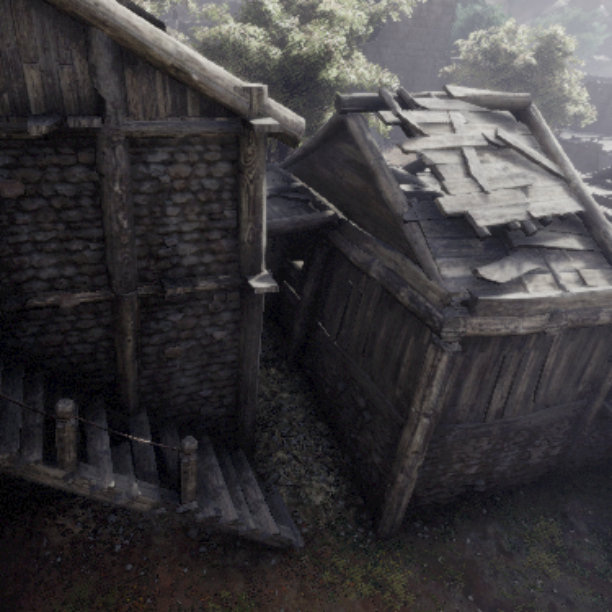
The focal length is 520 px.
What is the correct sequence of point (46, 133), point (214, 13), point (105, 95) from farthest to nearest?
1. point (214, 13)
2. point (105, 95)
3. point (46, 133)

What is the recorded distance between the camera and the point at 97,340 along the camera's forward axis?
9.33 m

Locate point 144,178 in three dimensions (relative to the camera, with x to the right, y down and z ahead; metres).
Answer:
(-2.72, -2.15, 8.37)

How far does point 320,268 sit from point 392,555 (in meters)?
6.69

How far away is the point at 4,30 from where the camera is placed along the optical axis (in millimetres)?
6590

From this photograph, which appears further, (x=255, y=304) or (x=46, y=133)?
(x=255, y=304)

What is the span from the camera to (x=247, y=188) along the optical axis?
358 inches

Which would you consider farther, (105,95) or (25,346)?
(25,346)

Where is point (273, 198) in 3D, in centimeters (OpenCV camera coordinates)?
(-97, -310, 1462)

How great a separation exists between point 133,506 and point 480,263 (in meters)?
7.81

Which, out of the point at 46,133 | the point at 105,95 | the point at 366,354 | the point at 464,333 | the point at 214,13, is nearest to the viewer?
the point at 46,133

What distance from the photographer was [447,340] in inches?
395

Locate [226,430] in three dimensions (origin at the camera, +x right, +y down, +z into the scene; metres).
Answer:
(-1.85, 2.76, 11.89)

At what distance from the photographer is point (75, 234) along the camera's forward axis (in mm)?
8297

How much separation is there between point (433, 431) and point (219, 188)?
624 centimetres

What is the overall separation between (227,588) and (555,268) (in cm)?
906

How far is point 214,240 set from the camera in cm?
945

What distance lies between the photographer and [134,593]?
383 inches

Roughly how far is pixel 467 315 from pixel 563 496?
21.0ft

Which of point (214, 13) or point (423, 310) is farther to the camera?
point (214, 13)

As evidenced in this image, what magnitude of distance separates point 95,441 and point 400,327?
20.5ft

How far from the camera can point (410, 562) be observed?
11.4 meters

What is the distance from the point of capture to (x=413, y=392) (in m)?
10.7
